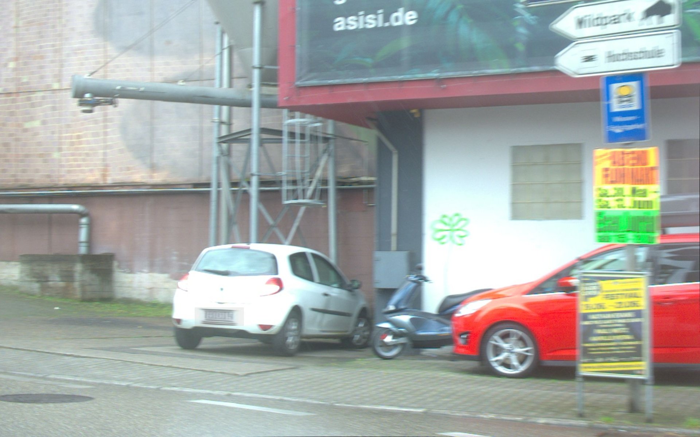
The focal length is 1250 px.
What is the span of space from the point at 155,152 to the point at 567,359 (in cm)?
1594

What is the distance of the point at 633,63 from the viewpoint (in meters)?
11.2

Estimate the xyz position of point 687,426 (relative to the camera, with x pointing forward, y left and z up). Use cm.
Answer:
(1073, -292, -181)

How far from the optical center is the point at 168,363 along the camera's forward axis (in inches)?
574

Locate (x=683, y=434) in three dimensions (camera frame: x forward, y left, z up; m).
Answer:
(10.30, -2.77, -1.81)

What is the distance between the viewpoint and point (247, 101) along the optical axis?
23.7 metres

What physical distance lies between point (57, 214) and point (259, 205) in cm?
530

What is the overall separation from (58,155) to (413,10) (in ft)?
49.8

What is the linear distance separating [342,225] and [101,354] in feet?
32.0

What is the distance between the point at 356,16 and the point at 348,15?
0.11 metres

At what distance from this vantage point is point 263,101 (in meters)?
22.7

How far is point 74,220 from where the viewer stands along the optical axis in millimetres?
28586

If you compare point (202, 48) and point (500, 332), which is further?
point (202, 48)

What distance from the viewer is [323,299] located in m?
17.3

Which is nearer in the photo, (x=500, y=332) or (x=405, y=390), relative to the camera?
(x=405, y=390)

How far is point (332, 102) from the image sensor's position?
53.9 ft

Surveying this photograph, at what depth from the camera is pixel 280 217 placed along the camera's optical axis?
24863 mm

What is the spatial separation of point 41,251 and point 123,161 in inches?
107

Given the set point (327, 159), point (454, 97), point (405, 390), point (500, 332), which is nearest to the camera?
point (405, 390)

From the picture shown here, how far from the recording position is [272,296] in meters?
16.4

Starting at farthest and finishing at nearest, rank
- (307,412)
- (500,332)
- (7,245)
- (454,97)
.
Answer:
(7,245) → (454,97) → (500,332) → (307,412)

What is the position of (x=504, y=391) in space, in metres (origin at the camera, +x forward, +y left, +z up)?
(12.66, -1.59, -1.79)

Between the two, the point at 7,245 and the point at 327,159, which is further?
the point at 7,245
